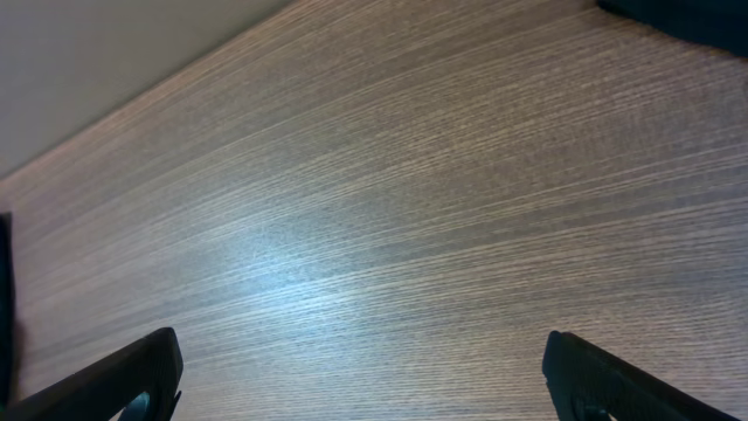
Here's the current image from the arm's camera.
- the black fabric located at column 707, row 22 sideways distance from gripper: right: 17.5 cm
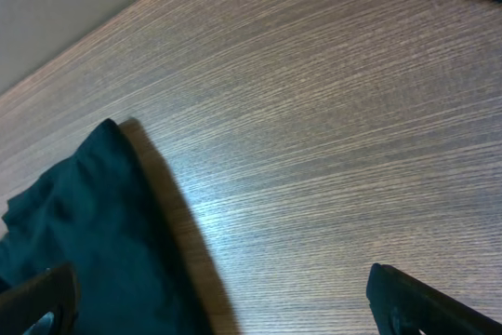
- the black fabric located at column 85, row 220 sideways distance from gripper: left: 15.5 cm
